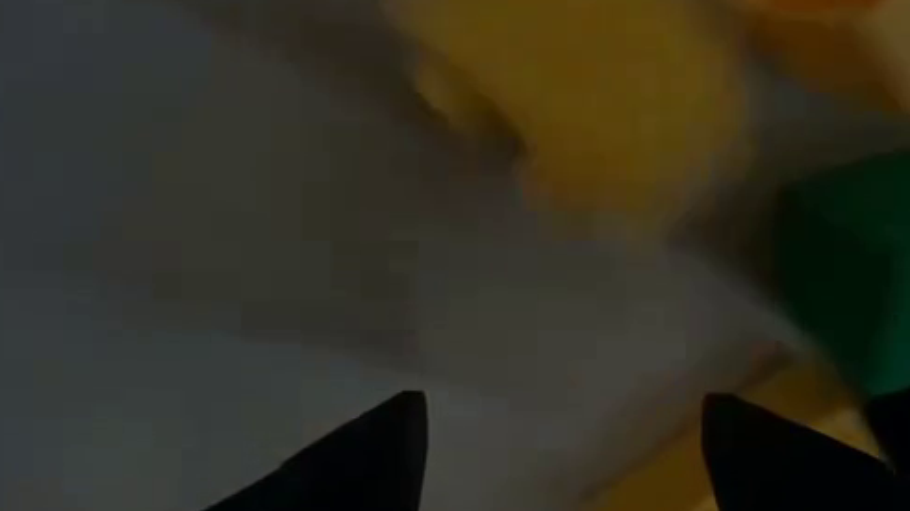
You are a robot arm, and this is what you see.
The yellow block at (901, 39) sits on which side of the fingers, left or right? right
